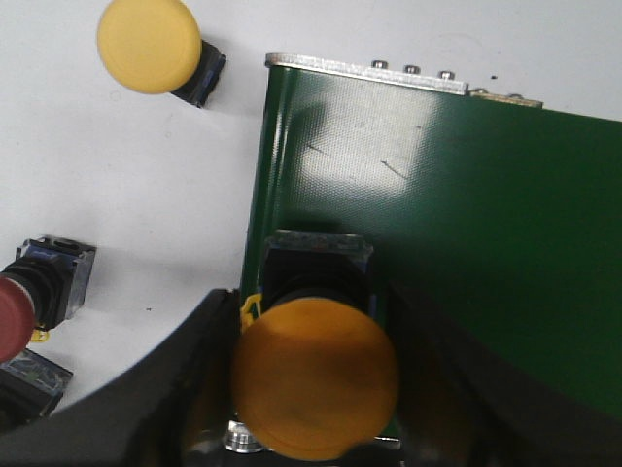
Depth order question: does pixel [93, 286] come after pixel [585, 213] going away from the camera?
yes
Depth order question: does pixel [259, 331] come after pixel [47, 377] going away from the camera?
no
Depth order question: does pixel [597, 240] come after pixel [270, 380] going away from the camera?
yes
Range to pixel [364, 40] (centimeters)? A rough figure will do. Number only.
26
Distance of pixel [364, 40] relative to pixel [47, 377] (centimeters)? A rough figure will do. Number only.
25
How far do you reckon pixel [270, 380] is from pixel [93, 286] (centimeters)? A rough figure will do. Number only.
20
